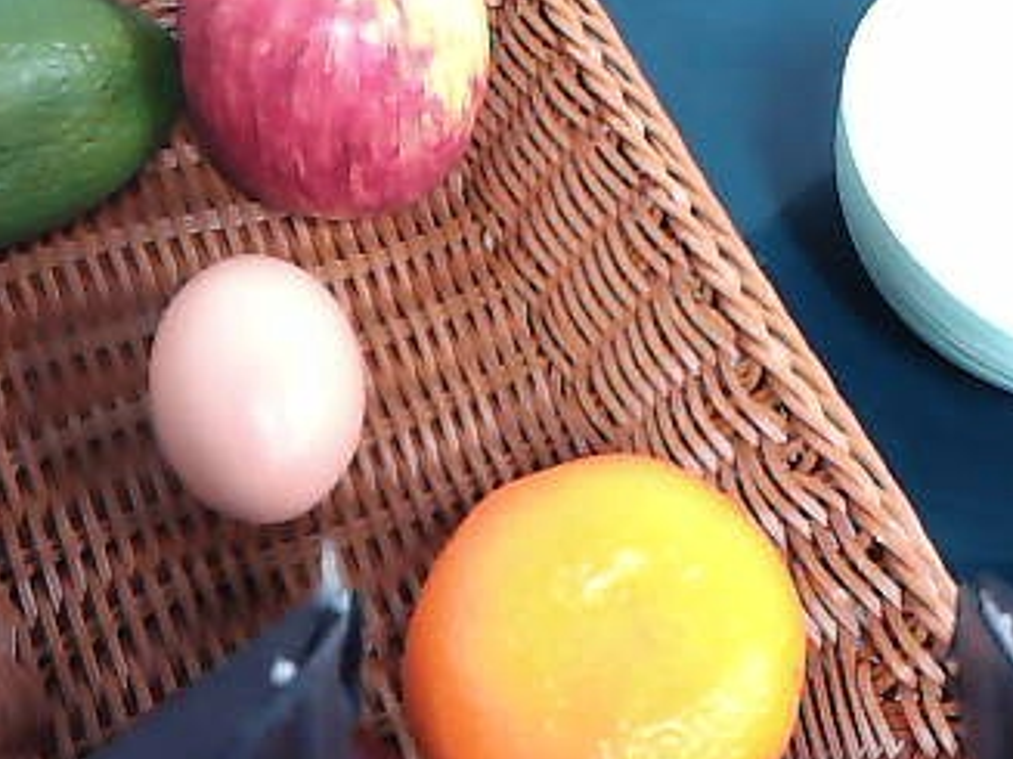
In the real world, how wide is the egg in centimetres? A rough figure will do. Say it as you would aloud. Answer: Four centimetres.
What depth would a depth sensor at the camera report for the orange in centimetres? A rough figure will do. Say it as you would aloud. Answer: Twenty-six centimetres.
